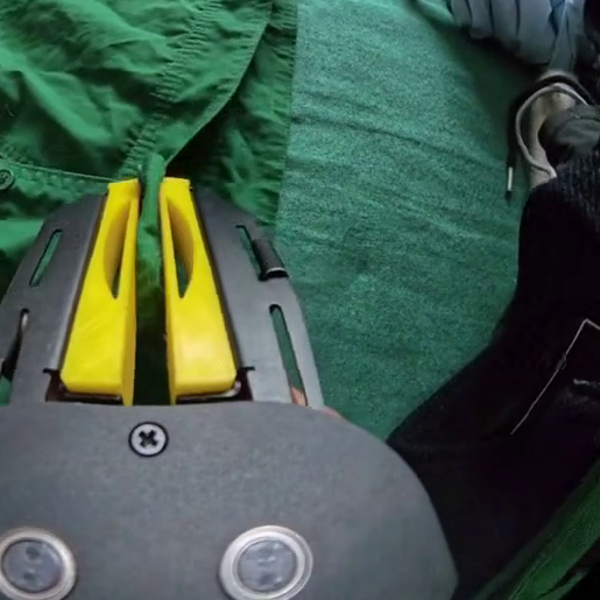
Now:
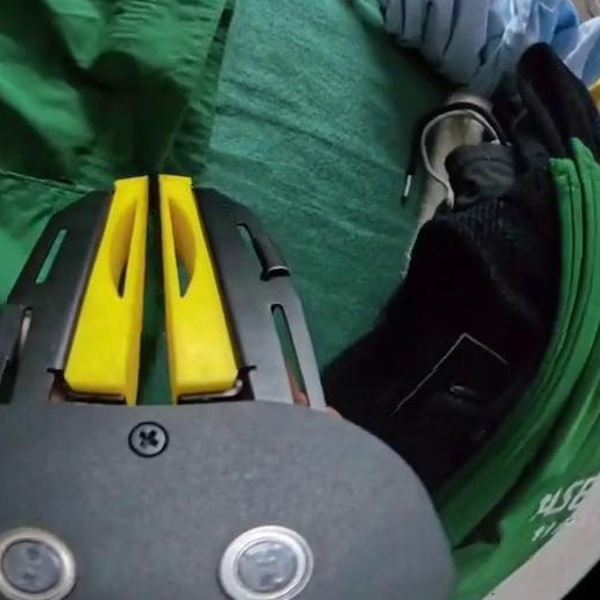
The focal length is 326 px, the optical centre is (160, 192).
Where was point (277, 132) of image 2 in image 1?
[360, 135]
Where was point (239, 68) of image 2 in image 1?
[312, 79]
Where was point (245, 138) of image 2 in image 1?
[326, 143]
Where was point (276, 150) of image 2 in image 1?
[361, 153]
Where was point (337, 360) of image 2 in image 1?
[449, 385]
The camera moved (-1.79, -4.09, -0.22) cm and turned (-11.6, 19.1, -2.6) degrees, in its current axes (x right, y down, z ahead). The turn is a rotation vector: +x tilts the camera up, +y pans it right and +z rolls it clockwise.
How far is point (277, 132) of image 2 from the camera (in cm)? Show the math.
Match in image 1: (360, 135)
Lens distortion: too large to triangulate
Estimated depth ≈ 26.6 cm
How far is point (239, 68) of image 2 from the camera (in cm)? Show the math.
Match in image 1: (312, 79)
Lens distortion: too large to triangulate
Estimated depth ≈ 26.8 cm
